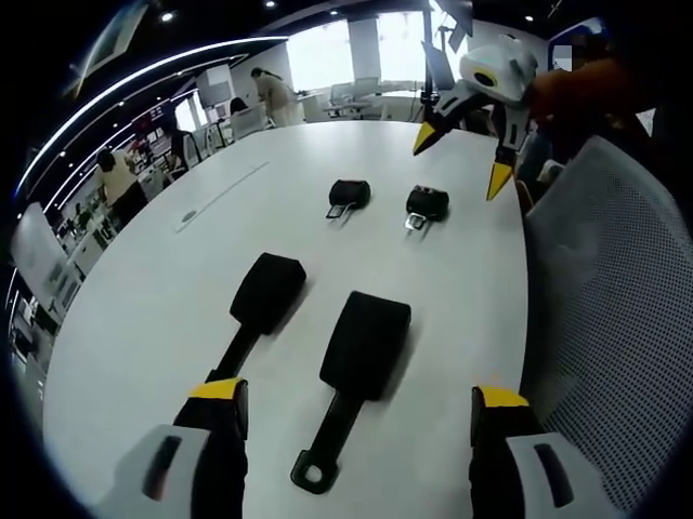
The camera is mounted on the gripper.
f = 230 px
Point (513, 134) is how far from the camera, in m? Close to 0.186m.
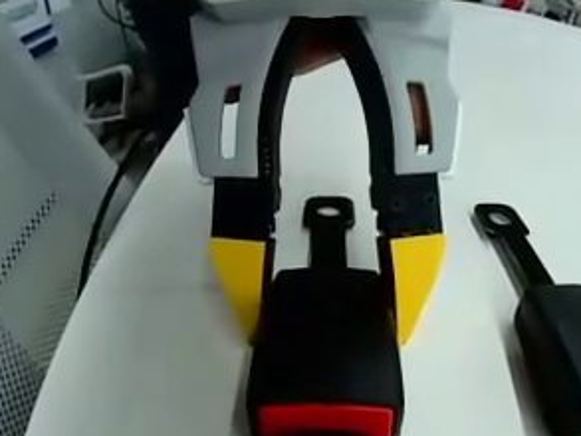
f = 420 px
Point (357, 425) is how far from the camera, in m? Close to 0.120m.
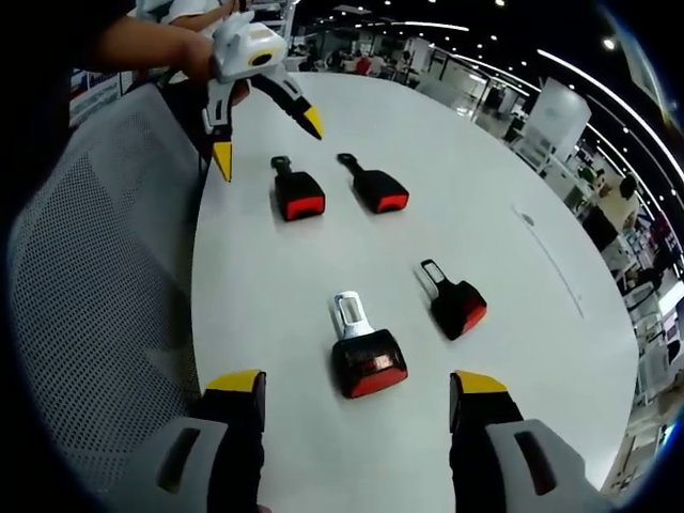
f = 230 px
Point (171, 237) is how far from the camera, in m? Close to 0.217m.
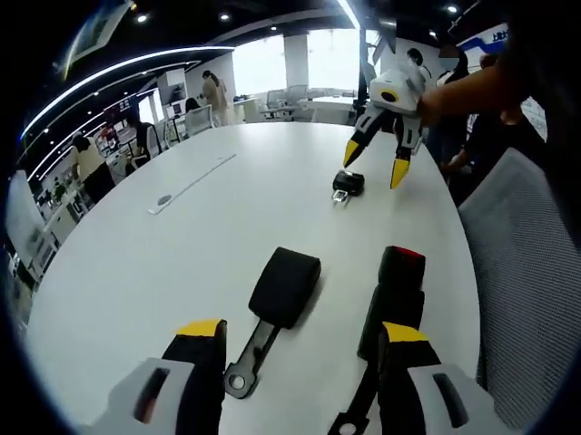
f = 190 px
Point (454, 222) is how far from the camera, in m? Close to 0.267m.
